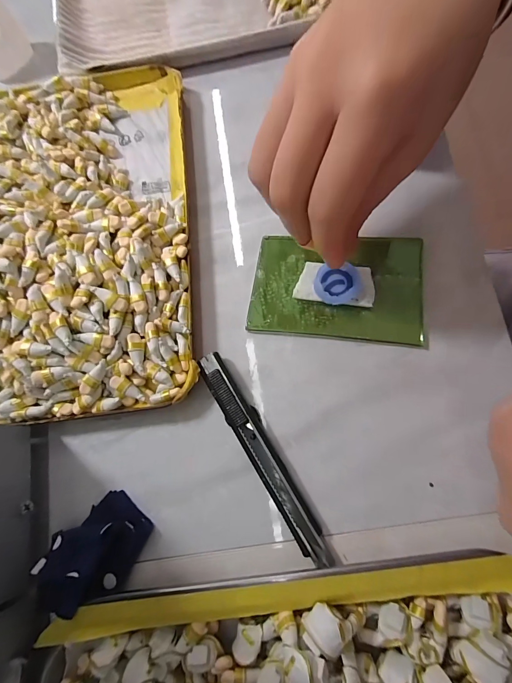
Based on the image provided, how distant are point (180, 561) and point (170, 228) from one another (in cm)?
19.7

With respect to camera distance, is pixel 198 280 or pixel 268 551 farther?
pixel 198 280

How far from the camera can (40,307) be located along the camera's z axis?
186 mm

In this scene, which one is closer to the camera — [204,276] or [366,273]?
[366,273]

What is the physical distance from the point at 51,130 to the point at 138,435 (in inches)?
8.41

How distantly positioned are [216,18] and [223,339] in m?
0.250

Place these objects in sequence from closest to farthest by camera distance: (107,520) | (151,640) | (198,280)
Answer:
1. (151,640)
2. (107,520)
3. (198,280)

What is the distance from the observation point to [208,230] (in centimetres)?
22.9

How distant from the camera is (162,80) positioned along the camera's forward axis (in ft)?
0.844

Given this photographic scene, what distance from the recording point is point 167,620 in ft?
0.477

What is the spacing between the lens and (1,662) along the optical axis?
0.144 meters

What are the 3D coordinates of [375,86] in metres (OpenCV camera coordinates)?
(0.039, -0.080, 0.108)

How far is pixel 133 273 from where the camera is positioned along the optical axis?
198 mm

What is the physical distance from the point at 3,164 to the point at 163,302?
150 mm

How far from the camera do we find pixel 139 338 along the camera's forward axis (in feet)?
0.633

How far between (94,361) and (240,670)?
0.572ft

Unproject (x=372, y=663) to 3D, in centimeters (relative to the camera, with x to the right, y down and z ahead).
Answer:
(5.5, 15.2, 13.1)

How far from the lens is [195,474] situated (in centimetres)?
18.2

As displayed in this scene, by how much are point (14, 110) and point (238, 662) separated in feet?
1.169

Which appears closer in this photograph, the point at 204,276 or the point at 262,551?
the point at 262,551

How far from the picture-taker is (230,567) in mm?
154

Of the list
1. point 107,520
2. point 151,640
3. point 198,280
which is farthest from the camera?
point 198,280

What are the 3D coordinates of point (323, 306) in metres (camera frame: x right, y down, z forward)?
(0.043, -0.020, 0.195)
